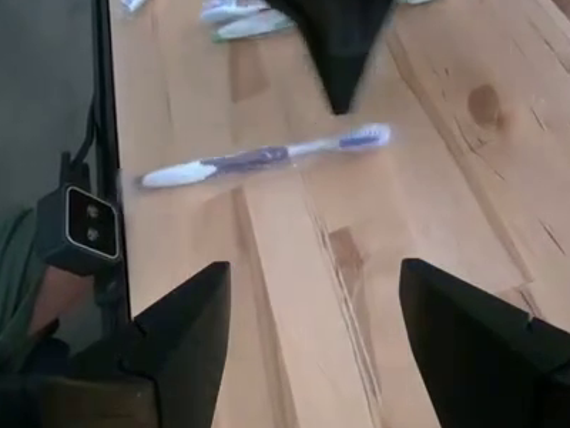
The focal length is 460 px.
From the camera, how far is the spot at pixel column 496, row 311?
Its depth is about 7.7 cm.
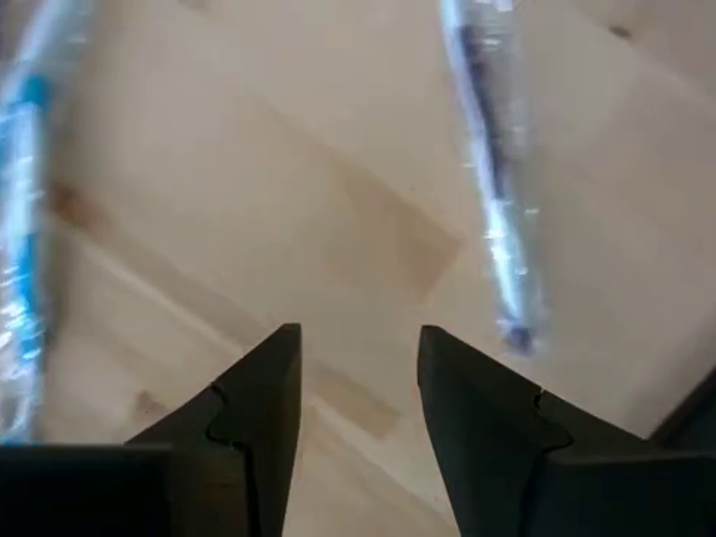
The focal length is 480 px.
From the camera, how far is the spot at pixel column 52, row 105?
Its depth is about 18.8 cm.
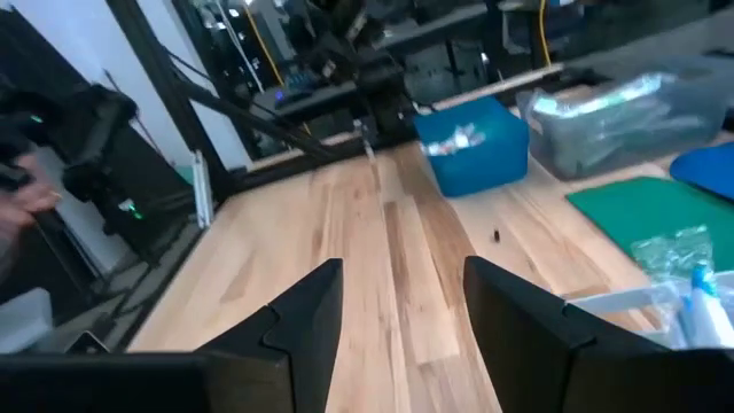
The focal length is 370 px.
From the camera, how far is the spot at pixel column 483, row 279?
Its depth is about 8.9 cm.
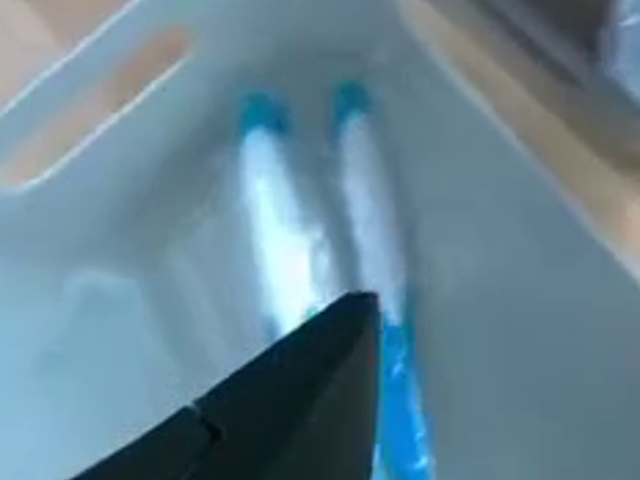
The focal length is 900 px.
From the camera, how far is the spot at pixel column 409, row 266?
Its depth is about 25.0 cm.
